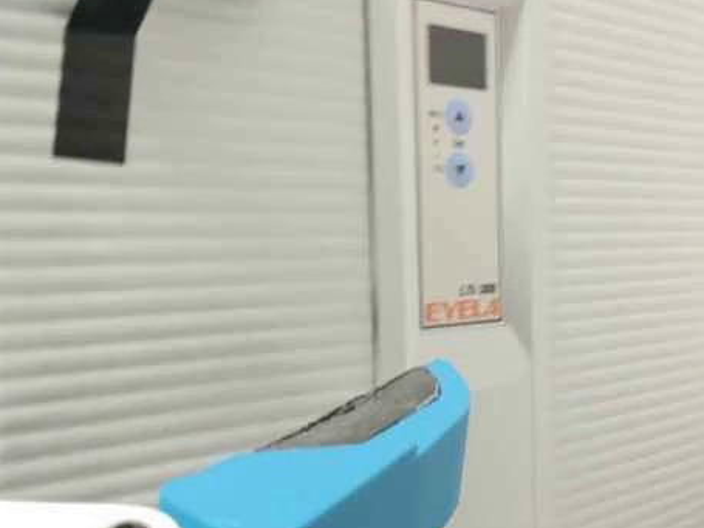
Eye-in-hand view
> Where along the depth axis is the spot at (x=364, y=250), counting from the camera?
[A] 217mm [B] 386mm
[A] 217mm
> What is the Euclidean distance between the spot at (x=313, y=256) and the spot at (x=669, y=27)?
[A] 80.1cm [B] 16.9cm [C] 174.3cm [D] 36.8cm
[B] 16.9cm
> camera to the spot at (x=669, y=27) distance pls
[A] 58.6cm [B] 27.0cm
[B] 27.0cm
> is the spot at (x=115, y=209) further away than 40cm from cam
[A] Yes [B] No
[B] No
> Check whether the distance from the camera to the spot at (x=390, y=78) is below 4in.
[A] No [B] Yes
[A] No
